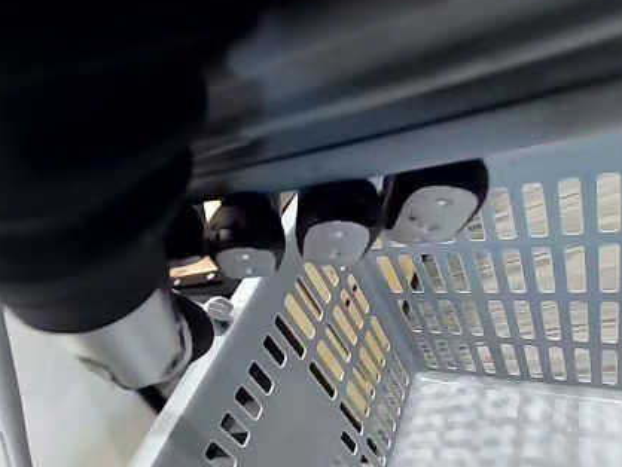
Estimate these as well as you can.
Question: Report the depth value at the spot at (430, 446). Measure in centimetres.
Answer: 32.2 centimeters

Question: Please tell me the depth of the spot at (387, 384) as seen from the camera. Measure in centimetres.
Answer: 33.6 centimeters

Question: Compute the depth of the spot at (496, 232) in camera coordinates. Measure in centimetres.
Answer: 25.2 centimeters

Question: Depth to the spot at (450, 180), please. Measure in centimetres.
Answer: 8.5 centimeters

